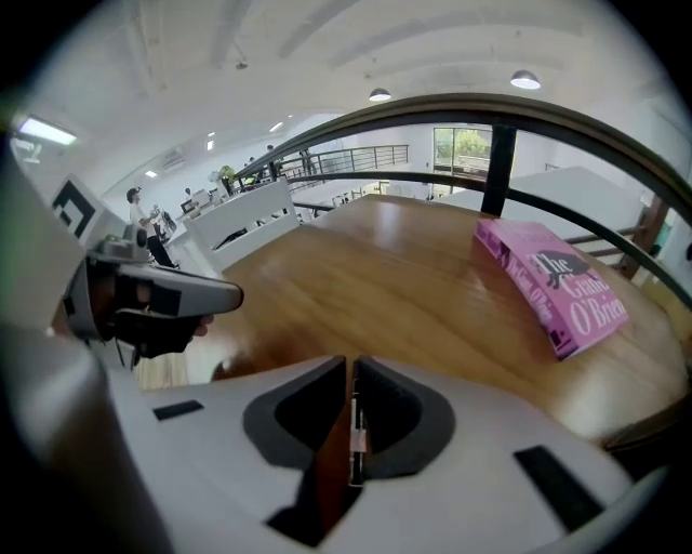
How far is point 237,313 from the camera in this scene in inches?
7.65

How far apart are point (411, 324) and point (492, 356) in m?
0.082

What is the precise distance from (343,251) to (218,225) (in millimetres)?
438

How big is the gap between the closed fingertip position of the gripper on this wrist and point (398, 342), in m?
0.059

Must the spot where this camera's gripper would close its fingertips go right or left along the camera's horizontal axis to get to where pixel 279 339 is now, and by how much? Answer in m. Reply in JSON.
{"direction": "left", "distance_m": 0.071}

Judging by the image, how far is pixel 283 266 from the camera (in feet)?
0.861

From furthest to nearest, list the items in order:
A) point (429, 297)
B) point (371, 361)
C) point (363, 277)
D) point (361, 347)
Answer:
point (363, 277) → point (429, 297) → point (361, 347) → point (371, 361)

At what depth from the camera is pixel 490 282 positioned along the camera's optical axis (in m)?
0.168

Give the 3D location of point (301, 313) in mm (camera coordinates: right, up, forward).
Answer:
(-60, -44, 181)

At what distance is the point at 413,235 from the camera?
275 mm

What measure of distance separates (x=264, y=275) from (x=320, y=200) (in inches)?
169.83

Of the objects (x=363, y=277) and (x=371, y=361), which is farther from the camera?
(x=363, y=277)

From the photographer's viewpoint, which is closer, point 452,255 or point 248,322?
point 248,322

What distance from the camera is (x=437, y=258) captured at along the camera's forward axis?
21.9cm

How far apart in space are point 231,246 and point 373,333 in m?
0.548

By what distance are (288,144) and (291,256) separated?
2.879 feet

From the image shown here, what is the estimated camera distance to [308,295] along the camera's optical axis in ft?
0.661

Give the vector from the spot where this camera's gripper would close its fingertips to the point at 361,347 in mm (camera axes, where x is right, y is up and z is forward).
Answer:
(15, -13, 34)

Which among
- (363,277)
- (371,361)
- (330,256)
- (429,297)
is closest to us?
(371,361)

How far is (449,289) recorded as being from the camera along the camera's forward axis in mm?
174

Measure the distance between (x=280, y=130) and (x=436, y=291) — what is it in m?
6.185

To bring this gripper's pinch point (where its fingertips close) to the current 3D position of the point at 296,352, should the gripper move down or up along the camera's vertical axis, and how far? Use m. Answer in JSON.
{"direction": "down", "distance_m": 0.021}

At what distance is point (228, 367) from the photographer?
135mm

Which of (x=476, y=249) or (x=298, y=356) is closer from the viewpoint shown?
(x=298, y=356)

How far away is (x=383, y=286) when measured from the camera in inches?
7.70

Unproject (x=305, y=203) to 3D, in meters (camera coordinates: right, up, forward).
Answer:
(-0.317, 0.480, 1.018)

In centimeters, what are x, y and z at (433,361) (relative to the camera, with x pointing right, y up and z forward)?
(6.7, -7.3, 11.9)
